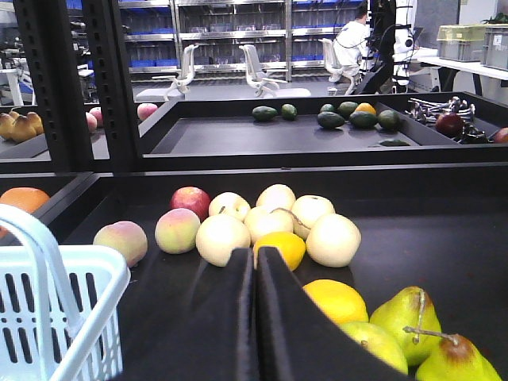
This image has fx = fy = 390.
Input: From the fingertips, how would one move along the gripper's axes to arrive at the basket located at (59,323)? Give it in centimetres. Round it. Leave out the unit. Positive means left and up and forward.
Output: [20, -22, 23]
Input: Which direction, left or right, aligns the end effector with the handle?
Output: left
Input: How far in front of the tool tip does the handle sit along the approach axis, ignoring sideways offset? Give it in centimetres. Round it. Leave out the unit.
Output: 12
